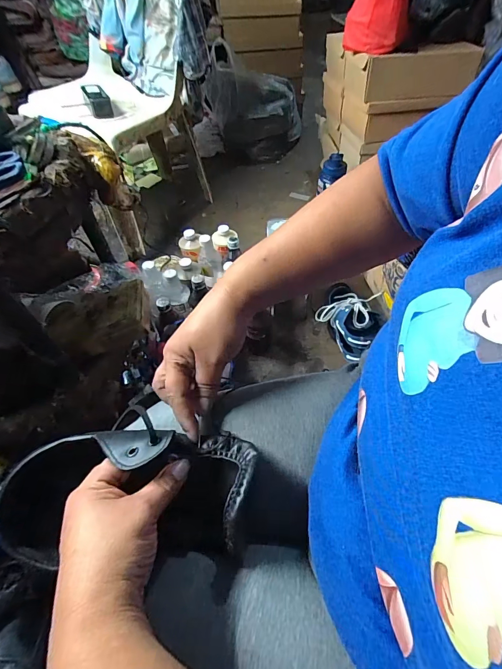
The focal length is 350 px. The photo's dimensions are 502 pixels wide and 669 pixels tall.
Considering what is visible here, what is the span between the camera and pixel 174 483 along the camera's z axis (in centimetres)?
29.3

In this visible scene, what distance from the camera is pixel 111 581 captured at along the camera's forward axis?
0.728ft

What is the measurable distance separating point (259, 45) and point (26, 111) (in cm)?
104.0

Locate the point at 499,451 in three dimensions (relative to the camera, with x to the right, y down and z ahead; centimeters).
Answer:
(9.9, 4.6, 13.7)

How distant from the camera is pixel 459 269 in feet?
0.54

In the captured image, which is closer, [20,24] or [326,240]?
[326,240]

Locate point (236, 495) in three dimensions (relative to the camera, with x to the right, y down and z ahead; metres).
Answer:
(-0.009, 0.118, 0.276)

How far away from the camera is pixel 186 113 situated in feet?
3.32

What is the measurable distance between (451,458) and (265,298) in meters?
0.21

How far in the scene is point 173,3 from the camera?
0.85m

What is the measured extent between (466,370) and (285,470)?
21.2cm

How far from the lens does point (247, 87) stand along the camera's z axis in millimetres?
1357

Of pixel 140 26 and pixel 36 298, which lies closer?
pixel 36 298

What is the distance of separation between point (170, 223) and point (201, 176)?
7.80 inches

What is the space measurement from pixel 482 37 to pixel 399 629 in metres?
1.26

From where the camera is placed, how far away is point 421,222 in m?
0.27

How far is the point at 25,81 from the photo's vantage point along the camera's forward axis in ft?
4.42

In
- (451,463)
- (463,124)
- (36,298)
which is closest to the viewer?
(451,463)

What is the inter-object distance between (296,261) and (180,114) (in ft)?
3.08

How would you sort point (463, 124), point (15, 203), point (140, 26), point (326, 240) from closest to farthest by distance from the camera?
point (463, 124)
point (326, 240)
point (15, 203)
point (140, 26)

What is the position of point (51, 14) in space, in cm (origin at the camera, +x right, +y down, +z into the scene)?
(-74.4, -120.6, 128.5)

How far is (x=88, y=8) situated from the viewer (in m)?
0.98

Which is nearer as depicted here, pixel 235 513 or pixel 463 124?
pixel 463 124
